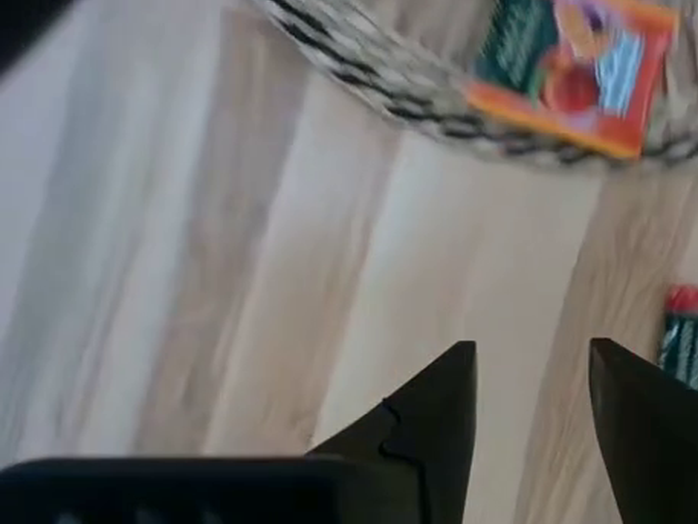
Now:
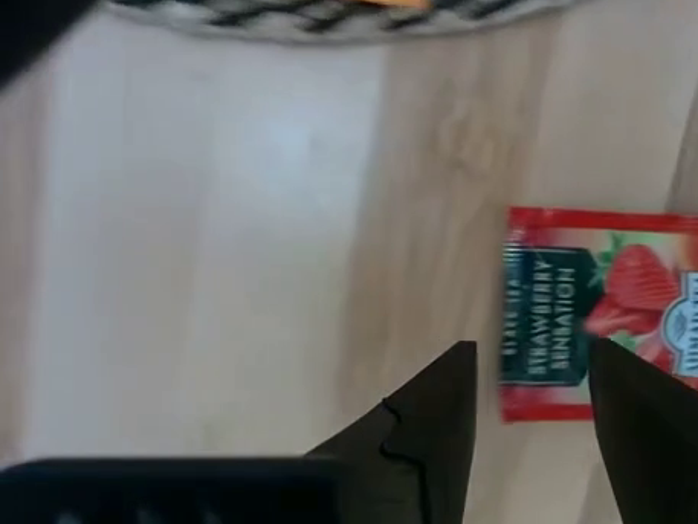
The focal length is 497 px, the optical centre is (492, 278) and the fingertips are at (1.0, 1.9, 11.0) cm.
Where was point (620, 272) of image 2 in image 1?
out of view
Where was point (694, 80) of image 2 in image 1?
out of view
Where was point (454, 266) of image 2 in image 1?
[629, 319]
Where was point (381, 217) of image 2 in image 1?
[586, 282]
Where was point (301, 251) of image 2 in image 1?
[532, 300]
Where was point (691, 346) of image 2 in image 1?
out of view
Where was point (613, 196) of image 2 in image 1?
out of view
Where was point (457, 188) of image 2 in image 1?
[637, 268]
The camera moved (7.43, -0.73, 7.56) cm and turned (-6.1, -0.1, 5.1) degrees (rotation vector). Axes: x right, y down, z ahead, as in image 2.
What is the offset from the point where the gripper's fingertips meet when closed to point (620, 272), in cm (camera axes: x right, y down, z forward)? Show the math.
Match in image 1: out of view, so can't triangulate
Depth by eye: about 15.1 cm
Right of the camera = (x - centre x) * depth / focal length = (620 - 492) * 15.1 / 497 = 3.9 cm
Down from the camera = (y - centre y) * depth / focal length = (272 - 278) * 15.1 / 497 = -0.2 cm
Offset = (right, down, depth) - fingertips = (3.9, -0.2, 15.1) - (1.0, 1.9, 11.0) = (2.9, -2.1, 4.1) cm
Is that point where the fingertips would close? no
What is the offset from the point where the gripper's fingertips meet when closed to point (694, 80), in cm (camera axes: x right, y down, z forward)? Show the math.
Match in image 1: out of view, so can't triangulate
Depth by eye: about 14.4 cm
Right of the camera = (x - centre x) * depth / focal length = (694 - 492) * 14.4 / 497 = 5.9 cm
Down from the camera = (y - centre y) * depth / focal length = (80 - 278) * 14.4 / 497 = -5.7 cm
Offset = (right, down, depth) - fingertips = (5.9, -5.7, 14.4) - (1.0, 1.9, 11.0) = (4.9, -7.6, 3.4) cm
Is that point where the fingertips would close? no
